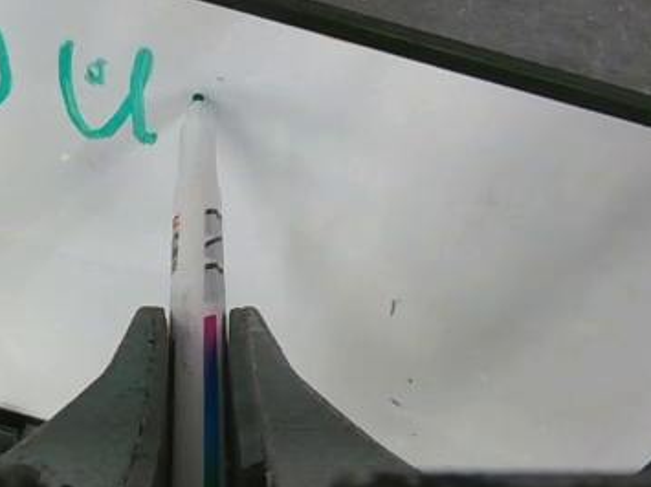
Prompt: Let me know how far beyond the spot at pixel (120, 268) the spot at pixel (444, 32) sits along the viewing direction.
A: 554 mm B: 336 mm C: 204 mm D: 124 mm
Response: D: 124 mm

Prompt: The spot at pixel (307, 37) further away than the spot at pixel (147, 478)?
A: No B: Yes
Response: B: Yes

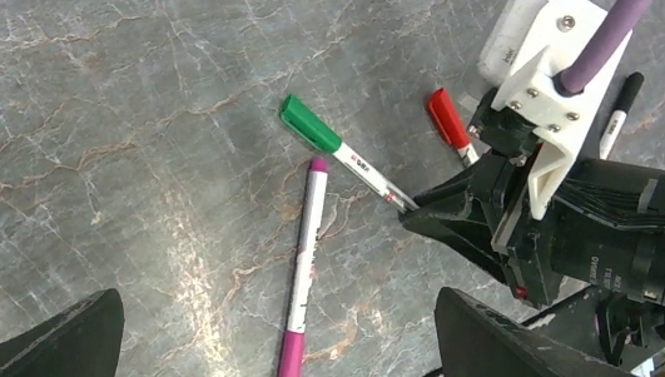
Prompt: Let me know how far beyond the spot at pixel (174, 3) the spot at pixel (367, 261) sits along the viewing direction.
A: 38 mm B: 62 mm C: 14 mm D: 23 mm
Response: B: 62 mm

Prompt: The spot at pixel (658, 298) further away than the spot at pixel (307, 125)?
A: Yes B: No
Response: B: No

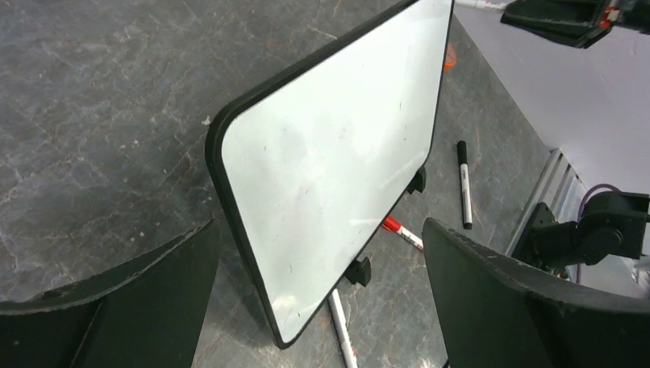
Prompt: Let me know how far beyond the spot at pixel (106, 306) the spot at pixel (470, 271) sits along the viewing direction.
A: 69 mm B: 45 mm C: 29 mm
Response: C: 29 mm

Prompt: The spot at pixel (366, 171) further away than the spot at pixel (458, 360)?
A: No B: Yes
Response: B: Yes

